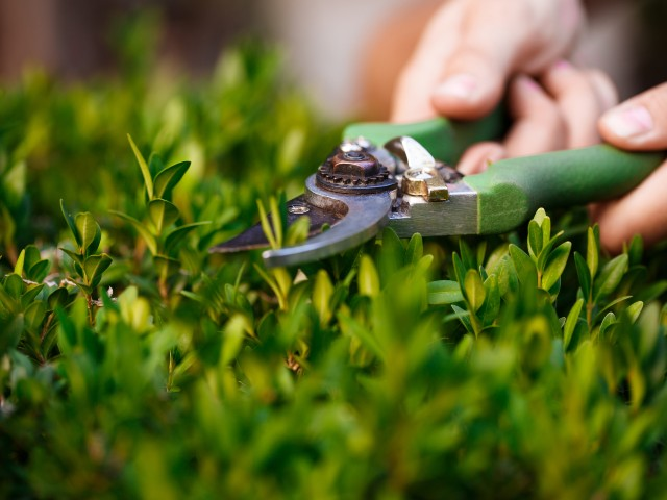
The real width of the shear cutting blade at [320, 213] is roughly 0.027 meters.
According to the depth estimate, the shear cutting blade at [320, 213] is 0.406 meters from the camera.
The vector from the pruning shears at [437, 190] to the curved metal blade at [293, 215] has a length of 0.055 meters.
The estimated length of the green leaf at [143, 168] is 0.024 meters.
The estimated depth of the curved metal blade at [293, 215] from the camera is 0.400 meters.
